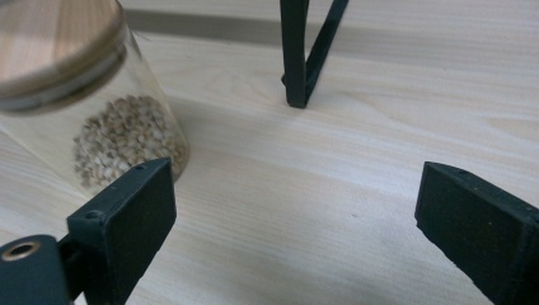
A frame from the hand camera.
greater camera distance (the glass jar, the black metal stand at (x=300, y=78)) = black metal stand
